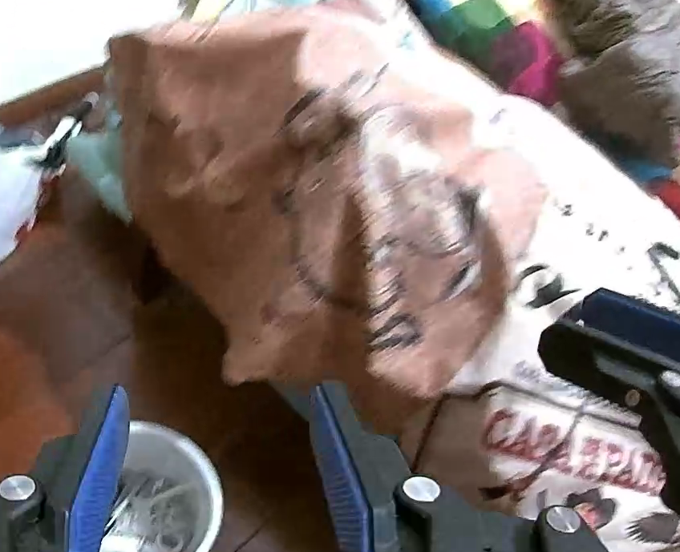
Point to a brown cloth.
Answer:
[645,60]

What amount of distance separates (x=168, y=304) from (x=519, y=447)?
24.35 inches

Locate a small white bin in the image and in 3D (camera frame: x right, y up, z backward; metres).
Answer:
(202, 505), at (-0.144, -0.263, -0.500)

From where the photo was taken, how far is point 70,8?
83.8 cm

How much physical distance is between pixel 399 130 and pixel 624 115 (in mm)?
414

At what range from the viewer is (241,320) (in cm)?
44.1

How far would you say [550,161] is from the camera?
0.54 m

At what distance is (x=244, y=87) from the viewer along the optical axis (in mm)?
419

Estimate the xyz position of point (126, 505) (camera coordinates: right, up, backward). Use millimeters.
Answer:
(-275, -317, -571)

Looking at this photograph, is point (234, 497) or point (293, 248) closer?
point (293, 248)

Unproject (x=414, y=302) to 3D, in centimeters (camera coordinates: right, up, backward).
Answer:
(6.4, -2.2, -41.2)

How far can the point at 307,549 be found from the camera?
641 millimetres

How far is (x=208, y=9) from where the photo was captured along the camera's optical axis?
107.4 centimetres

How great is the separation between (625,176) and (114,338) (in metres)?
0.81

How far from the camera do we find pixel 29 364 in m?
0.64

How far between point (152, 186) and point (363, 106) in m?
0.25

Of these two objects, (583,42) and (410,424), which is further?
(583,42)

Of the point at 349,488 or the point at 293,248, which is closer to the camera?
the point at 349,488

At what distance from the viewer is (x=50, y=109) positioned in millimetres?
965
